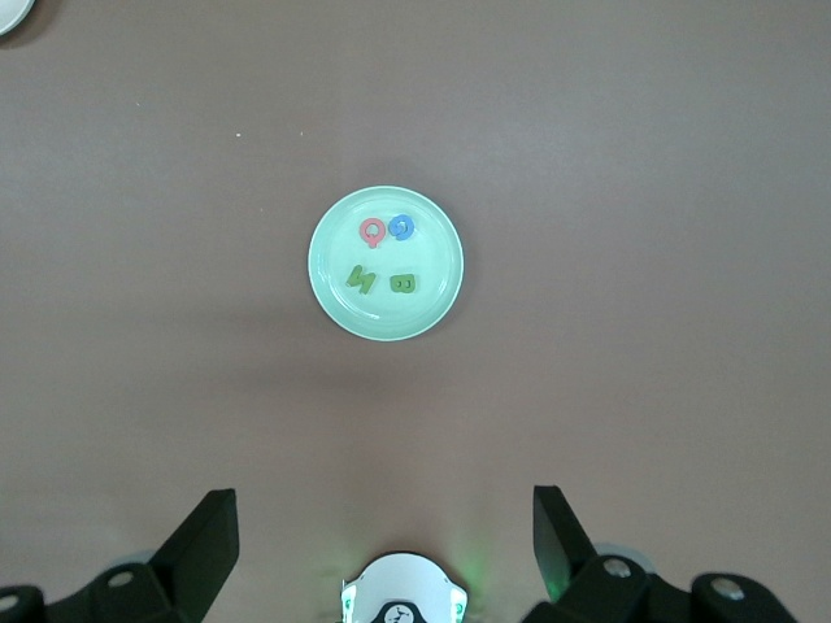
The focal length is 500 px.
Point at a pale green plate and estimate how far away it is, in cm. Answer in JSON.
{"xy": [384, 273], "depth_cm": 66.4}
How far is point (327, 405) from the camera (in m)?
0.705
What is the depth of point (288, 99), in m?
0.633
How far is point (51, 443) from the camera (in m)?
0.732
